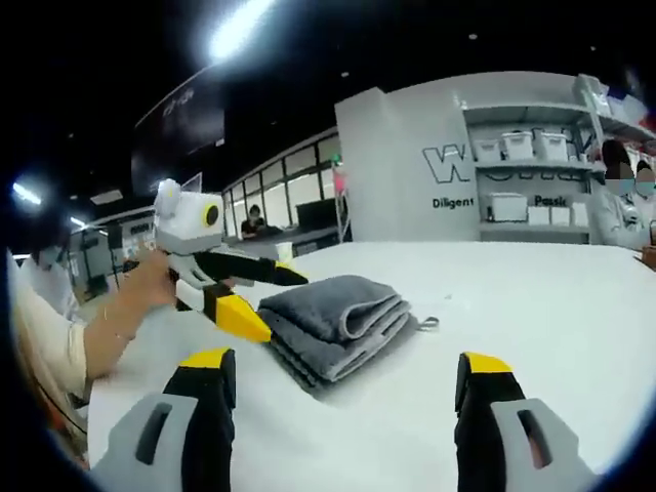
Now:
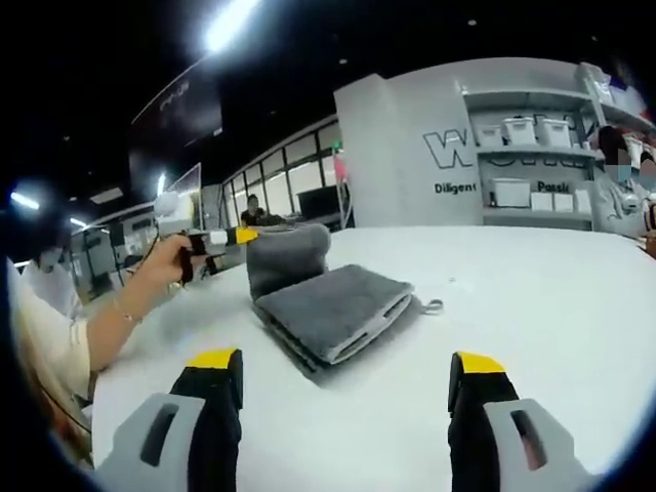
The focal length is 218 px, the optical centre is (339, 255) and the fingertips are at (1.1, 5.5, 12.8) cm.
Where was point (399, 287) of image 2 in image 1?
[397, 303]
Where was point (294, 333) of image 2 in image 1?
[294, 348]
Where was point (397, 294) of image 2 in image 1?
[394, 312]
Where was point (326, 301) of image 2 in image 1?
[326, 314]
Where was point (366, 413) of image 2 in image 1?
[365, 427]
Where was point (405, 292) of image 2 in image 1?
[402, 311]
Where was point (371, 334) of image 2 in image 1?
[369, 352]
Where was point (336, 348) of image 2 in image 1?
[337, 366]
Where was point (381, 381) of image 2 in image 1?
[380, 397]
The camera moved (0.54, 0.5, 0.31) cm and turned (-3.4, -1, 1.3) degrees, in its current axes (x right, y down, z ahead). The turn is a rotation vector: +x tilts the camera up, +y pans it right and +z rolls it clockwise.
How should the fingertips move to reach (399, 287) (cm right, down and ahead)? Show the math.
Same point in image 1: (397, 303)
Lens distortion: small
Without the rotation = (397, 303) rotated by (3.4, 1, -1.3) degrees = (401, 288)
Disparity in x = 401 - 399 = 2 px, too small to triangulate
Depth: about 27.7 cm
Right of the camera: about 7.9 cm
Down from the camera: about 4.2 cm
From the fingertips = (right, down, depth) - fingertips = (7.9, 4.2, 27.7) - (1.1, 5.5, 12.8) = (6.8, -1.3, 14.9) cm
Would the fingertips close on that exact spot? no
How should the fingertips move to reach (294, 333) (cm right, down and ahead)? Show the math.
Same point in image 1: (294, 348)
Lens distortion: small
Without the rotation = (294, 348) rotated by (3.4, 1, -1.3) degrees = (301, 334)
Disparity in x = 301 - 294 = 7 px, too small to triangulate
Depth: about 22.0 cm
Right of the camera: about -4.8 cm
Down from the camera: about 8.4 cm
From the fingertips = (right, down, depth) - fingertips = (-4.8, 8.4, 22.0) - (1.1, 5.5, 12.8) = (-5.9, 2.9, 9.2) cm
Would the fingertips close on that exact spot? no
